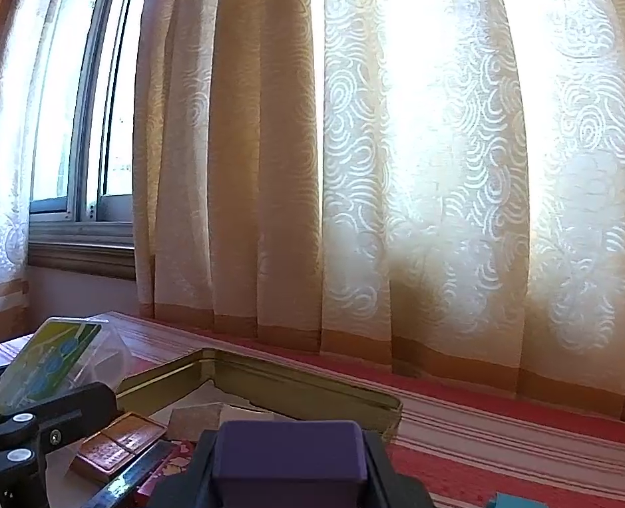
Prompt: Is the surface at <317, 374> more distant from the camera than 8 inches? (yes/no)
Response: yes

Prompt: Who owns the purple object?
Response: Can't tell from the photo

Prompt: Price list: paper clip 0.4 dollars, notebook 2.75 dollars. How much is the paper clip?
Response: 0.4 dollars

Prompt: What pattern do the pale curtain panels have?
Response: They have a swirling, curly pattern.

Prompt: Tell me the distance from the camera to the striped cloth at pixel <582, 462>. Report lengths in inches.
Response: roughly 11.3 inches

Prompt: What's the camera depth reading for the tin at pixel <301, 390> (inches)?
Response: roughly 13.4 inches

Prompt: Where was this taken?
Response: Indoors, beside a curtained window

